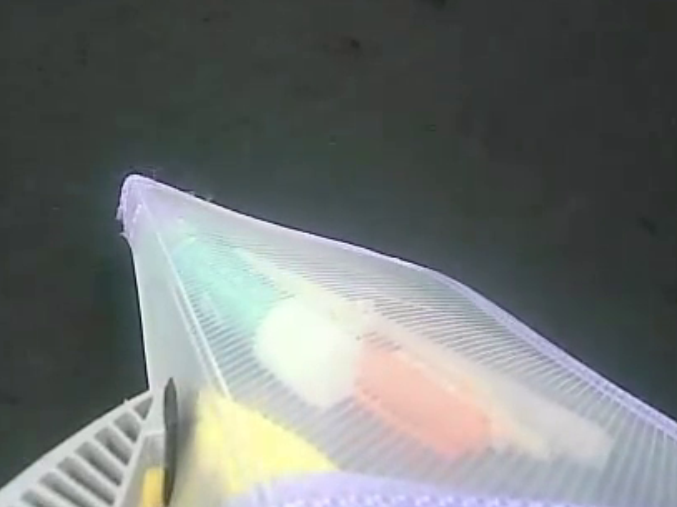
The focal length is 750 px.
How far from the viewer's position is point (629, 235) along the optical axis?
349 millimetres

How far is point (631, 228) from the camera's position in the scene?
0.350 meters

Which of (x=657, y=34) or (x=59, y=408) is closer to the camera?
(x=59, y=408)

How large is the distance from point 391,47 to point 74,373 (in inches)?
7.64

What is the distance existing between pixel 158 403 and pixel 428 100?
24.2cm

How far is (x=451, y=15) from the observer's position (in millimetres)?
352

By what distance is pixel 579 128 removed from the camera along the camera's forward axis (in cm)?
35.5

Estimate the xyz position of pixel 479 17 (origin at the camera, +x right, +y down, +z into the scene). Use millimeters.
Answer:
(63, -106, 355)

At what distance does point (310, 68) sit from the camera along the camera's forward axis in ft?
1.082

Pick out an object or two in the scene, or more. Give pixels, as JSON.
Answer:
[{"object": "pouch", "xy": [461, 447]}]

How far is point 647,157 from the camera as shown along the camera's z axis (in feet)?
1.182

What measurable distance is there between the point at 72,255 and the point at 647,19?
0.933 ft

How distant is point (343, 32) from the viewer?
0.337m

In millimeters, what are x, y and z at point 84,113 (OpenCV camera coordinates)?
(-103, -57, 301)

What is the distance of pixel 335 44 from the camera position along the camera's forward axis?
1.100 feet

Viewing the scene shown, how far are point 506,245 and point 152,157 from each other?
0.506 ft
